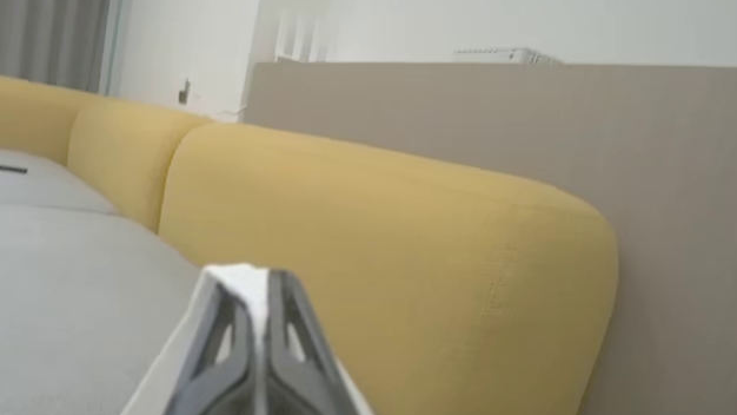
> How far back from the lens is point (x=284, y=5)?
about 197.2 centimetres
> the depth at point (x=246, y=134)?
about 138.5 centimetres
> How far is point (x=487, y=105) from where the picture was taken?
about 120.4 centimetres
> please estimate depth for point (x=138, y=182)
about 171.6 centimetres
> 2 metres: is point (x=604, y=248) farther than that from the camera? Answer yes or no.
no
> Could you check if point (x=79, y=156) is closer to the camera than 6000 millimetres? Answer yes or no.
yes
